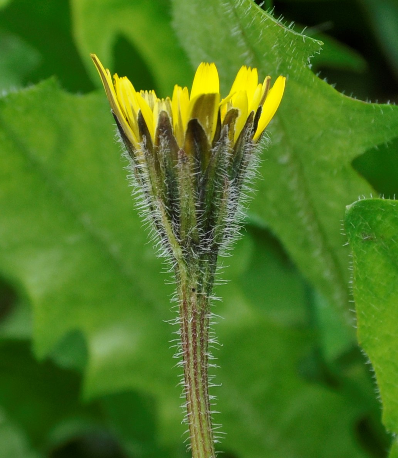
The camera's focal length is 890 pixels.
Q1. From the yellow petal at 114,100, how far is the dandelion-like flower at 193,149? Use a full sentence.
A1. The straight-line distance between the yellow petal at 114,100 and the dandelion-like flower at 193,149 is 6 millimeters.

